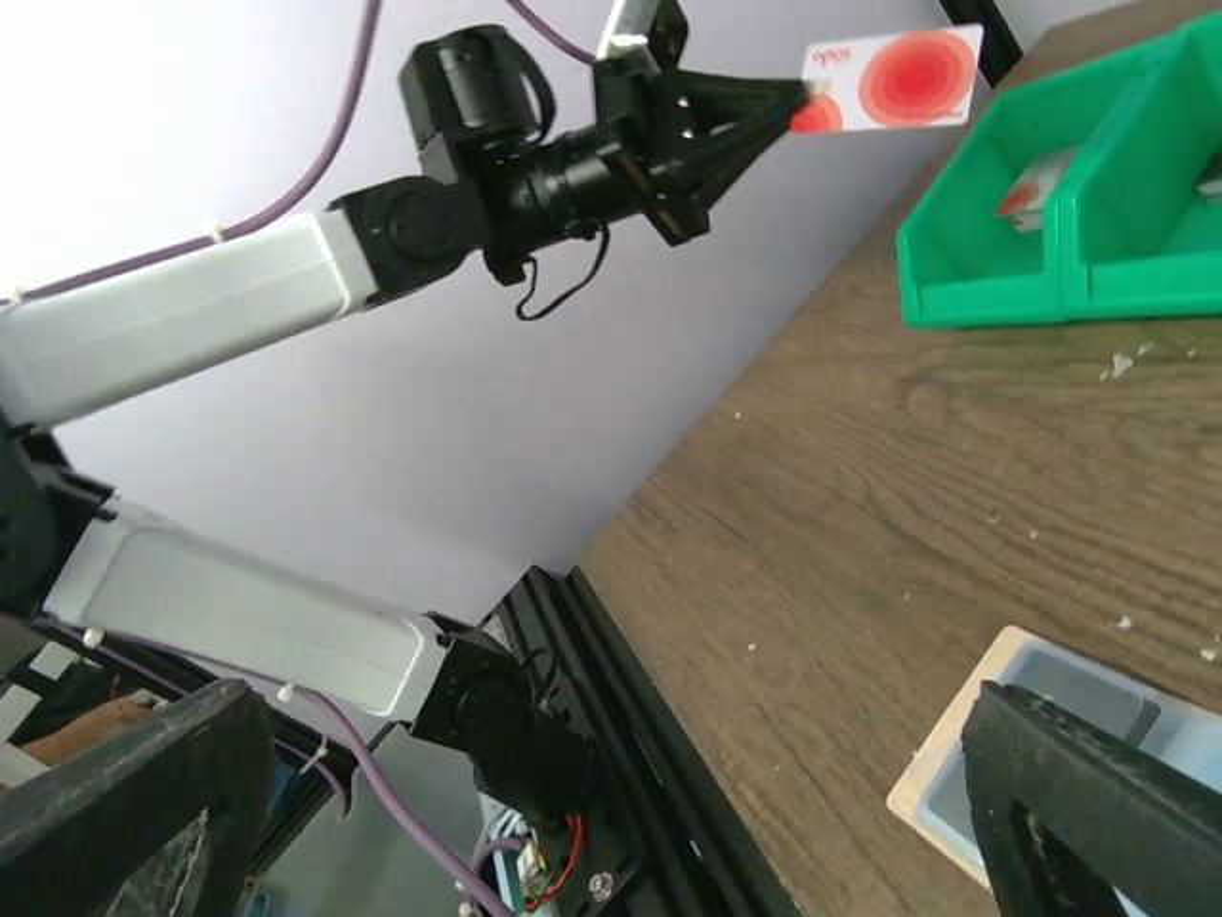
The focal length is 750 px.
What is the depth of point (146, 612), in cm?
36.2
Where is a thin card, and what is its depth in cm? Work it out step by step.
Pixel: (898, 81)
Opposite edges: (810, 91), (973, 74)
Apparent span = sqrt((973 - 810)^2 + (91 - 74)^2) = 164 px
Physical span: about 7.6 cm
Depth = focal length * physical span / apparent span = 750 * 7.6 / 164 = 34.8 cm
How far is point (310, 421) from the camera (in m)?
0.692
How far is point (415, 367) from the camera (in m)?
0.707
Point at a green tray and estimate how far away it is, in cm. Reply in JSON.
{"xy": [1127, 247], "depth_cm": 42.4}
